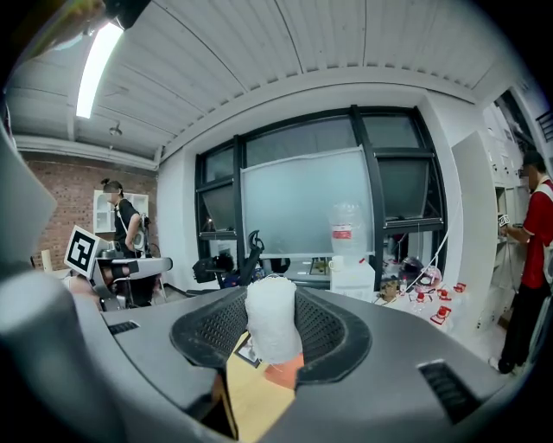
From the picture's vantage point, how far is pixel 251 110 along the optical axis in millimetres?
1297

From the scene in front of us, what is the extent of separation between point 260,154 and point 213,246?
1.696 meters

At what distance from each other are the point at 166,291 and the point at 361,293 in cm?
309.0

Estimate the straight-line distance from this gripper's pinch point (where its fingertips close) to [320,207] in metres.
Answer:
1.436

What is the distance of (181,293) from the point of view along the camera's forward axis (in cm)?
193.5

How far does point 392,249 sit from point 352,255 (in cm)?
127.6

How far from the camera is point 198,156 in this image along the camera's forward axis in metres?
1.998

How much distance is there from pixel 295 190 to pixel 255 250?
84.6 centimetres

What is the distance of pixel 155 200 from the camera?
2.136 meters

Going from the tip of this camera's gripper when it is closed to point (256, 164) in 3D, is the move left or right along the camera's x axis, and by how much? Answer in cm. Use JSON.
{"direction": "left", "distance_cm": 25.9}

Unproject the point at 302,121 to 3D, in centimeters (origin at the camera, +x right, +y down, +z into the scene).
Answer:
(36.3, -133.0, 142.4)

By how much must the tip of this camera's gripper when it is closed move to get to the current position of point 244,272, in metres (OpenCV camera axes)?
(-0.252, 0.371, 0.971)

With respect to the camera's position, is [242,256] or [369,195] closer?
[369,195]

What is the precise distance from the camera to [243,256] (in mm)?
1695

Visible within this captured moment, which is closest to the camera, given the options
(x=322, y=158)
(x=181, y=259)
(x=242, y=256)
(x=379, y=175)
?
(x=379, y=175)

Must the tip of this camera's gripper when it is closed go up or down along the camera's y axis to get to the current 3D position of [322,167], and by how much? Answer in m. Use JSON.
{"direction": "up", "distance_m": 0.705}

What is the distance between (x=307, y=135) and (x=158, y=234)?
10.443 feet

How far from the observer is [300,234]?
4.980 feet

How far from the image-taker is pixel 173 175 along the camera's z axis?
190.9 centimetres

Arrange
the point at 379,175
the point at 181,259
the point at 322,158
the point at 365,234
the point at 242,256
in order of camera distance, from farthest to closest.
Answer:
the point at 181,259
the point at 242,256
the point at 322,158
the point at 379,175
the point at 365,234

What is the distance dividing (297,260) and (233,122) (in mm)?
2044

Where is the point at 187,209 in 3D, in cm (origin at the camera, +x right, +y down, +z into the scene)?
(-140.6, -23.0, 188.3)

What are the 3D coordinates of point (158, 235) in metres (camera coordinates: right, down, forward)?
(-2.400, 0.242, 2.167)

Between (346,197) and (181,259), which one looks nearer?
(346,197)

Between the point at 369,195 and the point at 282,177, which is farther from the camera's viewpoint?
the point at 282,177

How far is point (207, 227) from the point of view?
2.078 m

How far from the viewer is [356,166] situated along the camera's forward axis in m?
1.255
